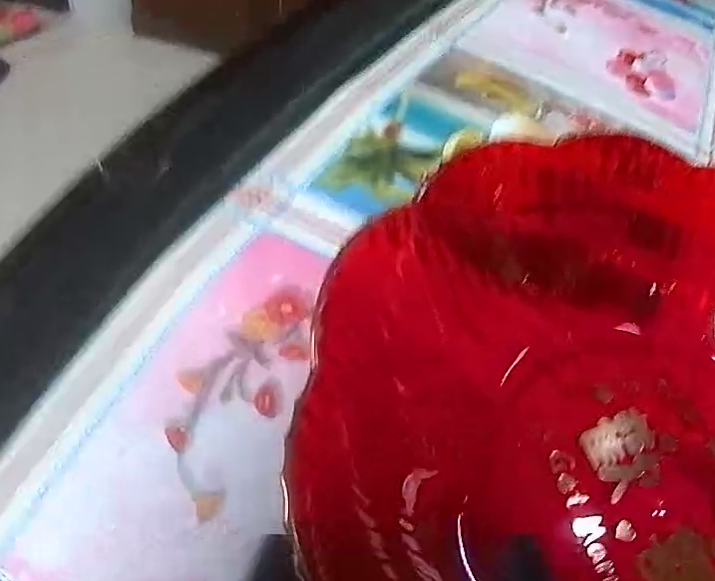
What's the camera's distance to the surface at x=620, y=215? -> Depth: 17.1 cm.
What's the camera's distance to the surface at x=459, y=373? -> Depth: 16.4 cm.
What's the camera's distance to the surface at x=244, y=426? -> Depth: 15.4 cm.
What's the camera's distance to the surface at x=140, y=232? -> Depth: 19.0 cm.
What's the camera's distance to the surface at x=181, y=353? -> Depth: 16.5 cm.
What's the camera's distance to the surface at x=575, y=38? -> Depth: 30.5 cm.
